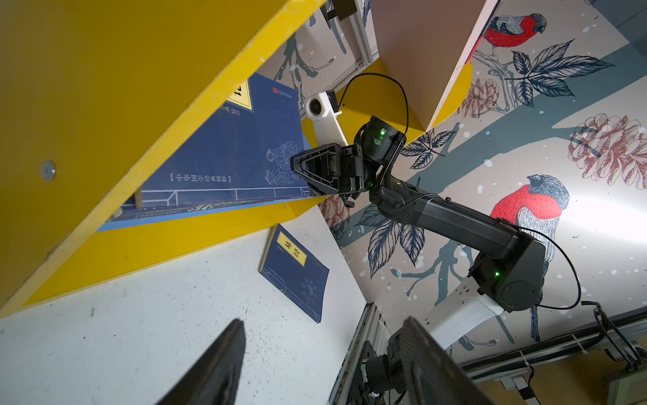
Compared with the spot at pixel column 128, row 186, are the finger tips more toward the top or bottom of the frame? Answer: bottom
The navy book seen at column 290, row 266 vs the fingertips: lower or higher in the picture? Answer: higher
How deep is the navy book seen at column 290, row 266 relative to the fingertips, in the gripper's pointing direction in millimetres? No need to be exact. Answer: 325 mm
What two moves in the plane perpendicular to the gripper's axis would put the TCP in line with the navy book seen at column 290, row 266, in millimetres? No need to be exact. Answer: 64 mm left, 265 mm down
